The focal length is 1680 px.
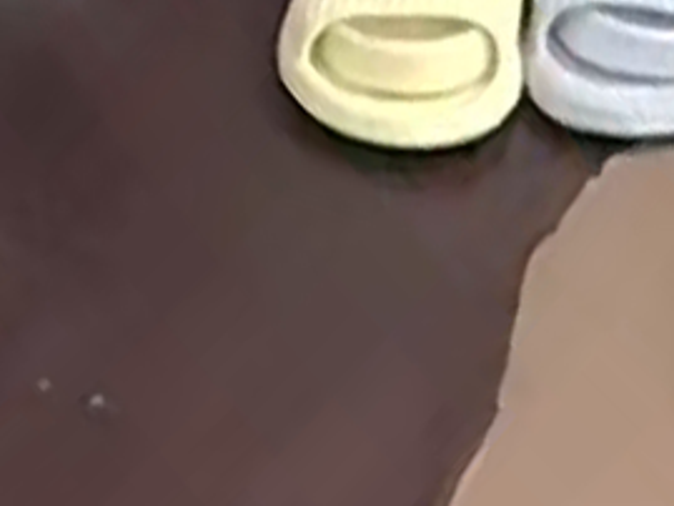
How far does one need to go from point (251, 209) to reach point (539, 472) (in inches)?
7.01

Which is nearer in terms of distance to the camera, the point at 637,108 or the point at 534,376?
the point at 534,376

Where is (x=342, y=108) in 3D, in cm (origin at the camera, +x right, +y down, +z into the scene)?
(0.2, -6.0, 70.8)

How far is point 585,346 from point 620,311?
0.094 ft

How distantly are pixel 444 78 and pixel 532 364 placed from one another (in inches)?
6.66

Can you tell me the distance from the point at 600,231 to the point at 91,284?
204 mm

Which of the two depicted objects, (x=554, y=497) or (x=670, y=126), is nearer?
(x=554, y=497)

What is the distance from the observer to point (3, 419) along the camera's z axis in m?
0.619

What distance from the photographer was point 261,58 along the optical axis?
754 mm

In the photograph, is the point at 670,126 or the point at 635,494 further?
the point at 670,126

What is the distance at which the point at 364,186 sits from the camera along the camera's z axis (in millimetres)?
699

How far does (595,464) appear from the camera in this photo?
0.556 metres

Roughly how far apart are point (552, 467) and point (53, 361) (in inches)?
7.63

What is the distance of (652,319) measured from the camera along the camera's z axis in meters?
0.628

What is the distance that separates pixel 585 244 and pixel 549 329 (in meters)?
0.067

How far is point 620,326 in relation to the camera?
621 millimetres

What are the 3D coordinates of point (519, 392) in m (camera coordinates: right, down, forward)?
(0.064, 0.049, 0.587)

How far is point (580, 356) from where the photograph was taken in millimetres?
604

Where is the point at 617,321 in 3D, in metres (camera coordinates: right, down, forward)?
(0.106, 0.026, 0.625)

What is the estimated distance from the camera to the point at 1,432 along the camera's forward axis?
0.617m

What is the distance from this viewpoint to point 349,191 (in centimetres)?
69.4
